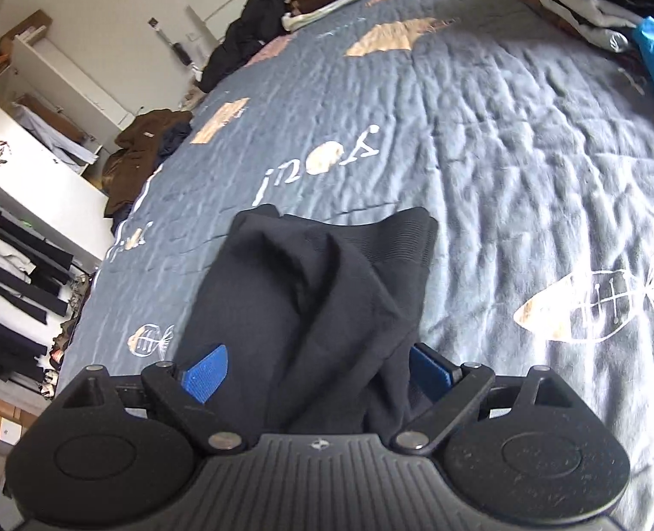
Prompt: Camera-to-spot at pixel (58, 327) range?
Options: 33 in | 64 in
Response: 64 in

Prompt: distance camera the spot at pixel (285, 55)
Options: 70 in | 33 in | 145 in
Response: 33 in

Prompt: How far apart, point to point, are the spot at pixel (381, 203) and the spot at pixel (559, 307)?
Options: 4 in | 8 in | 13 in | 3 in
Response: 8 in

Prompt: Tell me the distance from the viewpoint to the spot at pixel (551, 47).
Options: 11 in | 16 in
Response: 11 in

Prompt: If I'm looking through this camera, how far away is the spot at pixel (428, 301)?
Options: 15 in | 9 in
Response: 9 in

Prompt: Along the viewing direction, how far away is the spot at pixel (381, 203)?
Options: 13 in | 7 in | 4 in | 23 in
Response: 13 in

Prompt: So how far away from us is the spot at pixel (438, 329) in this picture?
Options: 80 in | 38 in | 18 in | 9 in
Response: 9 in

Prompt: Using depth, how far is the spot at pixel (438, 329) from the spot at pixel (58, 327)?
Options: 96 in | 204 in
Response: 96 in

